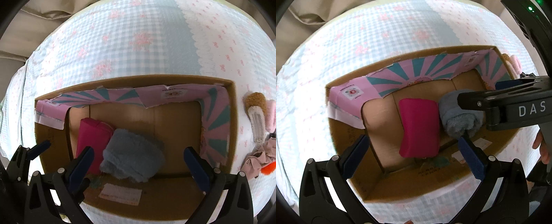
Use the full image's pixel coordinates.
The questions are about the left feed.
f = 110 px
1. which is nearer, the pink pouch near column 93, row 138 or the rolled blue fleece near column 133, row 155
The rolled blue fleece sits closer.
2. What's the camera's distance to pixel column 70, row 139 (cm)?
I'd say 22.2 cm.
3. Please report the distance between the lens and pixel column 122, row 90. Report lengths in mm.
Its depth is about 106 mm.
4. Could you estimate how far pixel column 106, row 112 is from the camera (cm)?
Close to 19.3 cm.
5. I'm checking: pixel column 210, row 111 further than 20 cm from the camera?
no
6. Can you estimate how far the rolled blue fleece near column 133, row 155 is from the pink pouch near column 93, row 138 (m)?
About 0.083 m apart.
